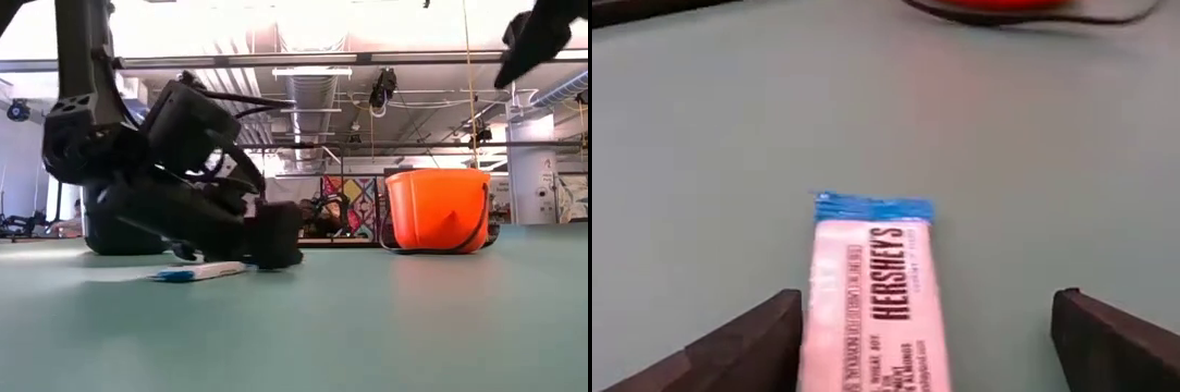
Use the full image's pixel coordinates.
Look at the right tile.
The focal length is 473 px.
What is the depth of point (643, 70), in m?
0.209
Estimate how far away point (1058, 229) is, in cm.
13.6
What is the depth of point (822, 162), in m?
0.158
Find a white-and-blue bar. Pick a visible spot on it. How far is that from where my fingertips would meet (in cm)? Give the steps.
Where the fingertips would meet: pixel (930, 310), depth: about 11.0 cm
White-and-blue bar: pixel (881, 341), depth: about 9.6 cm
Ahead = object depth - fingertip depth = 9.6 - 11.0 = -1.4 cm
Right of the fingertips: about -1.1 cm
Down from the fingertips: about 0.4 cm
Straight-line distance = sqrt(ahead^2 + right^2 + down^2) = sqrt((-1.4)^2 + (-1.1)^2 + 0.4^2) = 1.8 cm
